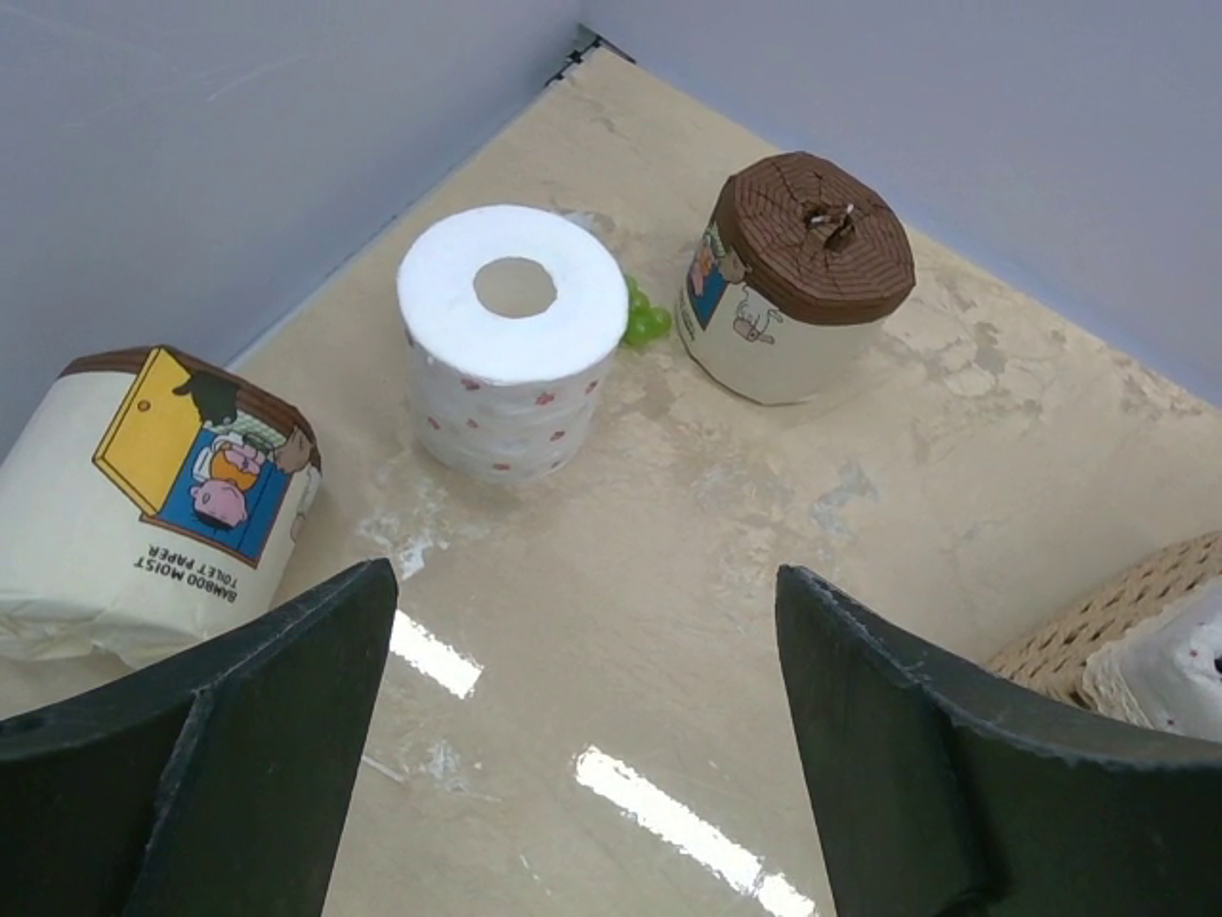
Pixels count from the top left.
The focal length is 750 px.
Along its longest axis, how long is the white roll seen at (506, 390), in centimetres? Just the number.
14.5
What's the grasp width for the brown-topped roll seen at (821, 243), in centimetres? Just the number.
11.9
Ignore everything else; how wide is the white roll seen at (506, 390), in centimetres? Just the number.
10.2
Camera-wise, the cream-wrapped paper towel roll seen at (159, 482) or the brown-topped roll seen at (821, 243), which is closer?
cream-wrapped paper towel roll
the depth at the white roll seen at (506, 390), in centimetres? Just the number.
34.1
